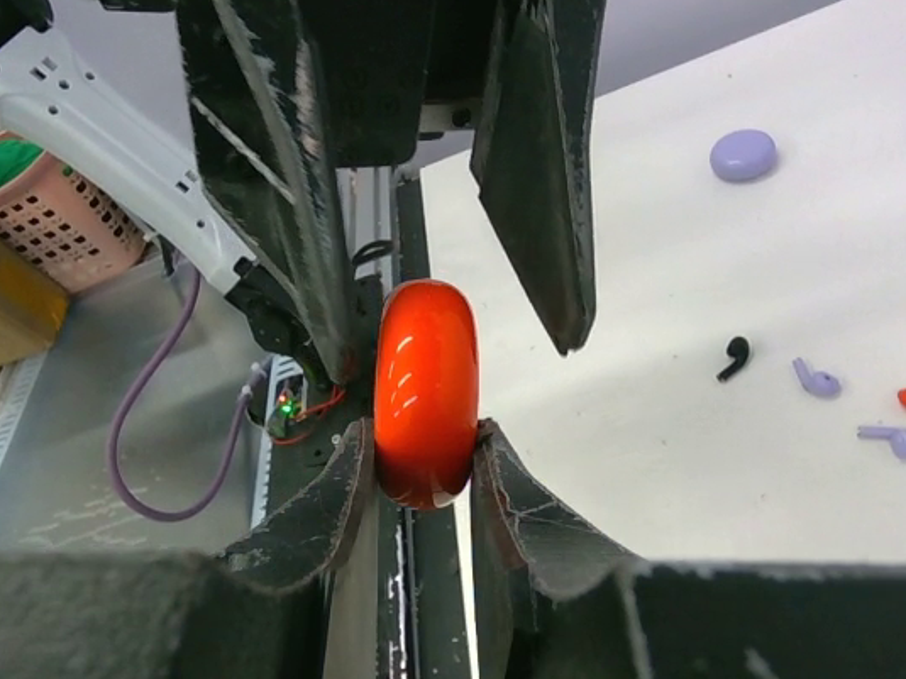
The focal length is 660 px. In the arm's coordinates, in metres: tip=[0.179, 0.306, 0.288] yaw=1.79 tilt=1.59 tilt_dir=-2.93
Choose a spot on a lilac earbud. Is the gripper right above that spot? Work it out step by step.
Lilac earbud: at (820, 383)
Going straight down, the gripper lands at: (430, 434)
Gap right in the picture: about 0.155 m
Gap up in the picture: about 0.165 m
Picture right, in the arm's axes = (cos(yaw), sin(yaw)) = (cos(1.79), sin(1.79)) = (-0.217, 0.976)
Picture up, in the arm's axes = (-sin(yaw), cos(yaw)) = (-0.976, -0.217)
Move = gap right * picture right + gap up * picture up = 0.155 * (-0.217, 0.976) + 0.165 * (-0.976, -0.217) = (-0.195, 0.115) m
Goal = tip + move = (0.179, 0.306) + (-0.195, 0.115) = (-0.016, 0.421) m
Distance to move = sqrt((-0.195)^2 + 0.115^2) = 0.226 m
Lined up (within 0.02 m)? 0.226 >= 0.02, so no
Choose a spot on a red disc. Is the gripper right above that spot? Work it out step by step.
Red disc: at (429, 364)
Going straight down, the gripper lands at: (430, 434)
Gap right in the picture: about 0.012 m
Gap up in the picture: about -0.006 m (measured in the arm's xy plane; from this camera angle, the point appears above the landing spot)
Picture right, in the arm's axes = (cos(yaw), sin(yaw)) = (cos(1.79), sin(1.79)) = (-0.217, 0.976)
Picture up, in the arm's axes = (-sin(yaw), cos(yaw)) = (-0.976, -0.217)
Move = gap right * picture right + gap up * picture up = 0.012 * (-0.217, 0.976) + (-0.006) * (-0.976, -0.217) = (0.003, 0.013) m
Goal = tip + move = (0.179, 0.306) + (0.003, 0.013) = (0.182, 0.319) m
Distance to move = sqrt(0.003^2 + 0.013^2) = 0.013 m
Lined up (within 0.02 m)? 0.013 < 0.02, so yes
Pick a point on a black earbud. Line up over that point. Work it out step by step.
Black earbud: at (737, 349)
Going straight down, the gripper lands at: (430, 434)
Gap right in the picture: about 0.117 m
Gap up in the picture: about 0.203 m
Picture right, in the arm's axes = (cos(yaw), sin(yaw)) = (cos(1.79), sin(1.79)) = (-0.217, 0.976)
Picture up, in the arm's axes = (-sin(yaw), cos(yaw)) = (-0.976, -0.217)
Move = gap right * picture right + gap up * picture up = 0.117 * (-0.217, 0.976) + 0.203 * (-0.976, -0.217) = (-0.224, 0.070) m
Goal = tip + move = (0.179, 0.306) + (-0.224, 0.070) = (-0.045, 0.376) m
Distance to move = sqrt((-0.224)^2 + 0.070^2) = 0.235 m
Lined up already (within 0.02 m)? 0.235 >= 0.02, so no
